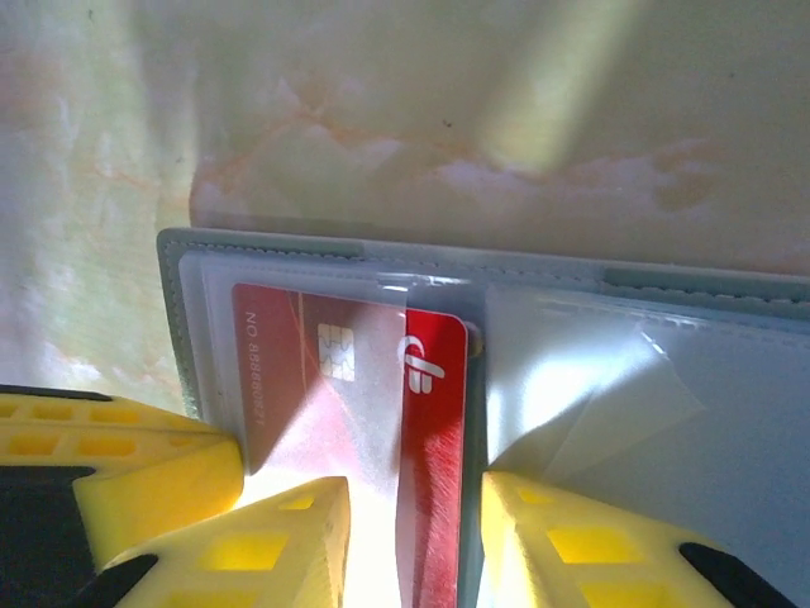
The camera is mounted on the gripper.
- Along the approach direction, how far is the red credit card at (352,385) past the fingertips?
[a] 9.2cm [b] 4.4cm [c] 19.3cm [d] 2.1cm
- d
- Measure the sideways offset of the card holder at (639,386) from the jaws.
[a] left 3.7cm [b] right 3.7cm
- b
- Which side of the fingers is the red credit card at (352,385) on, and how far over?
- Left 1.4cm.
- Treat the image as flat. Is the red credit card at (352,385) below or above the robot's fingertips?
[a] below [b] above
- b
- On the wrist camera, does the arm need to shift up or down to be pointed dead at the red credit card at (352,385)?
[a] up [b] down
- a
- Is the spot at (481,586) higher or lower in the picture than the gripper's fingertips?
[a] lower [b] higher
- a
